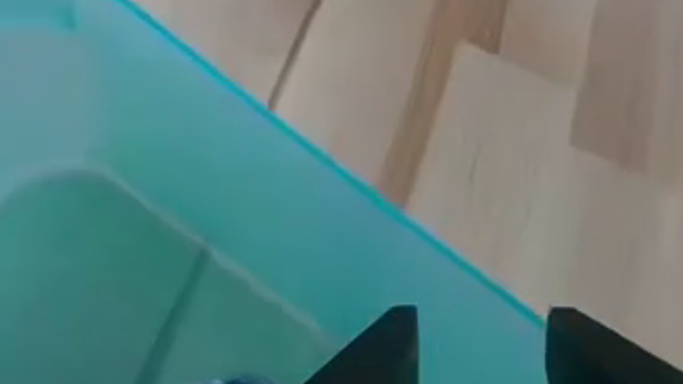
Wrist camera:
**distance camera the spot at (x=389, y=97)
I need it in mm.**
199 millimeters, roughly.

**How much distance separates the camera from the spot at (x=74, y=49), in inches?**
Looks like 7.2 inches.

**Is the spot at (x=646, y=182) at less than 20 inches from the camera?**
Yes

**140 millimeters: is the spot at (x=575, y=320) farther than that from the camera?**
No

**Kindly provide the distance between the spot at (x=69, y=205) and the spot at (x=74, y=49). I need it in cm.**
About 4.3 centimeters apart.

